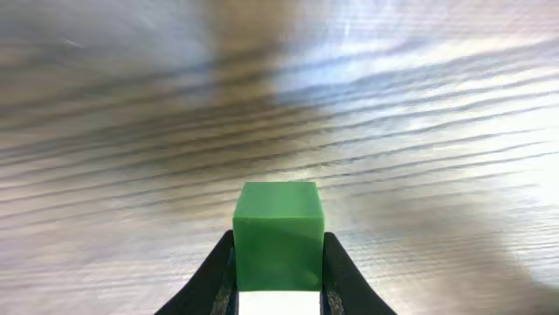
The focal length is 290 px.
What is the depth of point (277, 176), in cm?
16.2
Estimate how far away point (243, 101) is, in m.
0.15
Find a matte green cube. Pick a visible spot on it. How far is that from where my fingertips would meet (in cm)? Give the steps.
Where the fingertips would meet: pixel (279, 248), depth ≈ 9.9 cm
Matte green cube: pixel (278, 217), depth ≈ 8.0 cm
Ahead = object depth - fingertip depth = 8.0 - 9.9 = -1.9 cm
Right of the fingertips ≈ 0.0 cm
Down from the fingertips ≈ -1.5 cm
Total distance = √(ahead² + right² + down²) = √((-1.9)² + 0.0² + (-1.5)²) = 2.4 cm
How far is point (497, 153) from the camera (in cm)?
17.1
